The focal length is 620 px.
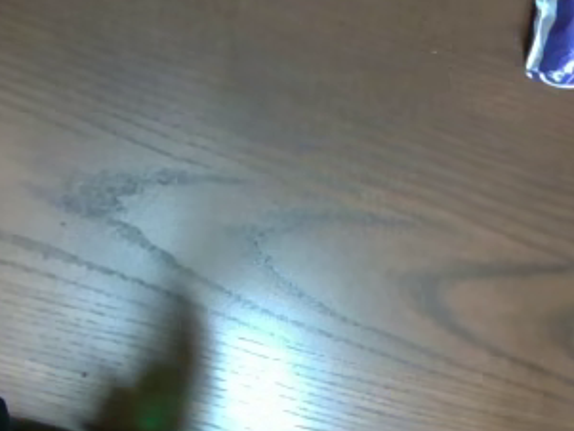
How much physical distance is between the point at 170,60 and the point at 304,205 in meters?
0.112

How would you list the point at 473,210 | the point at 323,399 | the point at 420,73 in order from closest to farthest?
1. the point at 420,73
2. the point at 473,210
3. the point at 323,399

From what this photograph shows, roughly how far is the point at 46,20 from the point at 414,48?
20.2 cm

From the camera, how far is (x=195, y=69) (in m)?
0.344

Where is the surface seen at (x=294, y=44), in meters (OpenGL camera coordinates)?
(0.004, 0.095, -0.343)

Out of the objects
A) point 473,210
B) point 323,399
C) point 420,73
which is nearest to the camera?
point 420,73

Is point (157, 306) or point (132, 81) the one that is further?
point (157, 306)

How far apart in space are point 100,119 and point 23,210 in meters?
0.071

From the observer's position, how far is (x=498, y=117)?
359 mm

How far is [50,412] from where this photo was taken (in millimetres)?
396

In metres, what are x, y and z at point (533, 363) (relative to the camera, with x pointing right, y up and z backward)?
(0.162, -0.098, -0.404)

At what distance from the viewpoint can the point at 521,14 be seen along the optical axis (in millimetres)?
344

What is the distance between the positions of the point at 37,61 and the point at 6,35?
20 mm

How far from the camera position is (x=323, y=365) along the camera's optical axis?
396 mm

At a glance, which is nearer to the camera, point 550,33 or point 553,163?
point 550,33

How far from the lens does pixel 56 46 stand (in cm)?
33.8

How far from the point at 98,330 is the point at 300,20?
221mm

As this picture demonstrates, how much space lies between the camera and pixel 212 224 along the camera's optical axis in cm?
36.8

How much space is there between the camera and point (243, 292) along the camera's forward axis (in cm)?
38.0

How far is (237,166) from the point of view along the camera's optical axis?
36.0 centimetres

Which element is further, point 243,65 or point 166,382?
point 166,382

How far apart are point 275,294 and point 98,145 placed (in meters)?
0.136

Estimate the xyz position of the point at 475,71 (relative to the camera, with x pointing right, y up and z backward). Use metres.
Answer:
(0.108, 0.082, -0.351)
